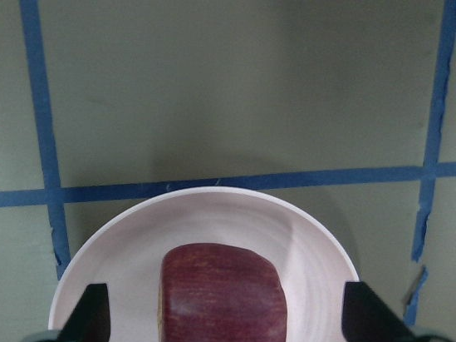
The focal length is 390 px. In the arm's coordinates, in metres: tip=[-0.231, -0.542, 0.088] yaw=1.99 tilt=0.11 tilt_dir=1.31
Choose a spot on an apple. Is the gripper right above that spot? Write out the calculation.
Apple: pixel (223, 316)
Going straight down, the gripper lands at: (211, 242)
Offset right in the image ≈ 0.002 m
Offset up in the image ≈ -0.023 m
Image right, in the arm's axes = (cos(yaw), sin(yaw)) = (cos(1.99), sin(1.99)) = (-0.407, 0.913)
Image up, in the arm's axes = (-sin(yaw), cos(yaw)) = (-0.913, -0.407)
Move = offset right × image right + offset up × image up = 0.002 × (-0.407, 0.913) + (-0.023) × (-0.913, -0.407) = (0.020, 0.011) m
Target = tip + move = (-0.231, -0.542) + (0.020, 0.011) = (-0.211, -0.531) m
Length of the move = √(0.020² + 0.011²) = 0.023 m
Lined up (within 0.02 m)? 0.023 ≥ 0.02, so no
